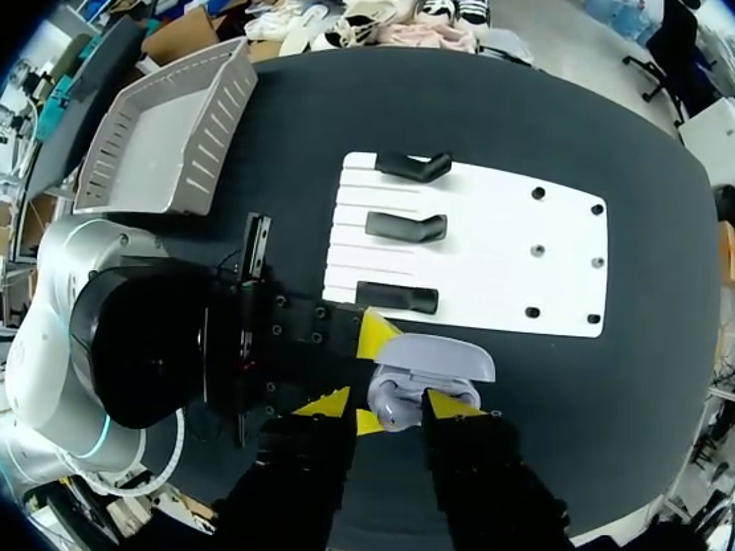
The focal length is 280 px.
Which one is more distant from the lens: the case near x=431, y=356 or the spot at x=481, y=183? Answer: spot at x=481, y=183
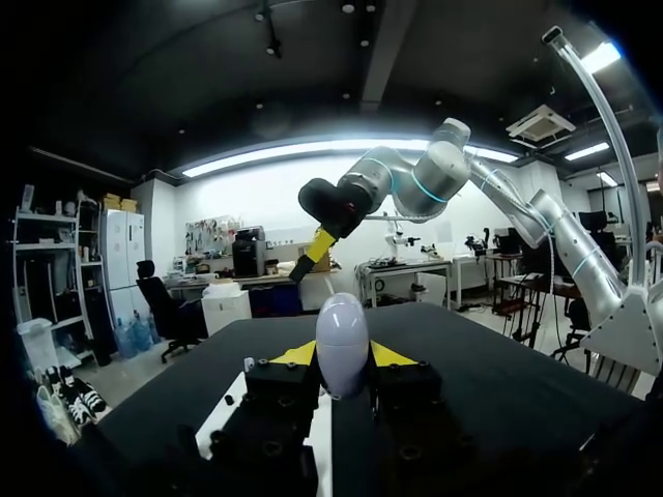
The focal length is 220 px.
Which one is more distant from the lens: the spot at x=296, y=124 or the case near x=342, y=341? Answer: spot at x=296, y=124
